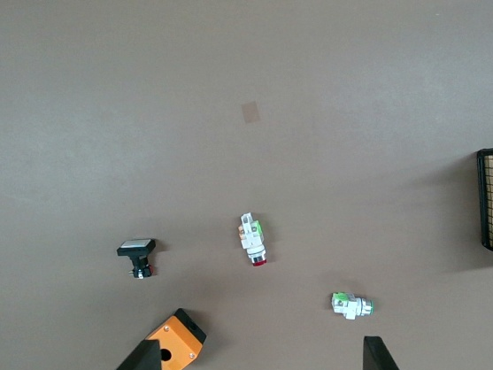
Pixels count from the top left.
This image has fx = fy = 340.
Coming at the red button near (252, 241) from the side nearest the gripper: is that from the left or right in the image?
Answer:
right
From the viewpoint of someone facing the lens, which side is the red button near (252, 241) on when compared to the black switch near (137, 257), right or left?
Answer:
left
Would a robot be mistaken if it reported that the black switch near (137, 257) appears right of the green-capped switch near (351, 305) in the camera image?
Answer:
yes
